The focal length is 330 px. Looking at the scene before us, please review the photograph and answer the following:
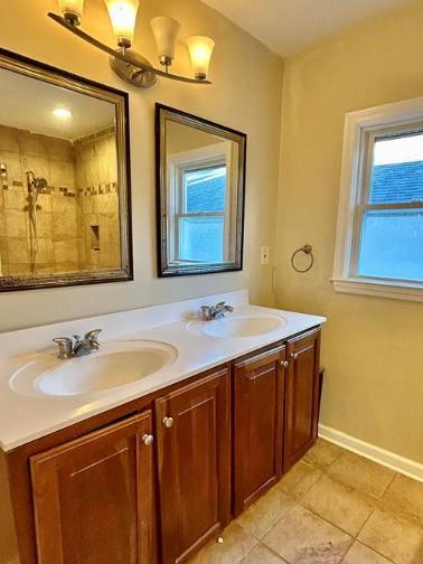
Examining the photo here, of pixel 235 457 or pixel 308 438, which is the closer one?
pixel 235 457

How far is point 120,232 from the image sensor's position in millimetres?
1535

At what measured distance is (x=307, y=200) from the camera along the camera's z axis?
2.18 metres

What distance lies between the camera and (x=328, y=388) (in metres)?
2.15

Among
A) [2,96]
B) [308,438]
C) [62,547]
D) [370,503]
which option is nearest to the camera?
[62,547]

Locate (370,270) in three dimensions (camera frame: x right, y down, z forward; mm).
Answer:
(969, -62, 1969)

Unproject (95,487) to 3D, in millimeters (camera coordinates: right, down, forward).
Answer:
(-334, 601, 936)

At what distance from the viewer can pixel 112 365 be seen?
138 centimetres

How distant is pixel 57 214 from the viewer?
1.35 metres

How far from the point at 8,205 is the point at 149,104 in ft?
2.59

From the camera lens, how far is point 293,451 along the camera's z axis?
1.82 metres

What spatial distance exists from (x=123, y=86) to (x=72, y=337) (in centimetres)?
110

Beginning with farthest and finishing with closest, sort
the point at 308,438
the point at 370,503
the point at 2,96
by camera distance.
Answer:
the point at 308,438, the point at 370,503, the point at 2,96

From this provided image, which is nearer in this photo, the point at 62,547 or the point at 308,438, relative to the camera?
the point at 62,547

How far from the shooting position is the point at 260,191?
222 centimetres

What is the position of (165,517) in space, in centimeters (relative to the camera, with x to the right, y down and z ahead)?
(-16, 85, 113)

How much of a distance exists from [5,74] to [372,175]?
1800 millimetres

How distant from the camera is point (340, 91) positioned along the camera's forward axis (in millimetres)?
1989

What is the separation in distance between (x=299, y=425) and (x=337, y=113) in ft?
6.08

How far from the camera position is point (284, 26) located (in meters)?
1.92

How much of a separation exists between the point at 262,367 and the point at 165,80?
143 cm

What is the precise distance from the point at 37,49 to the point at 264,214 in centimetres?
145

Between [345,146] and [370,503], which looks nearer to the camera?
[370,503]
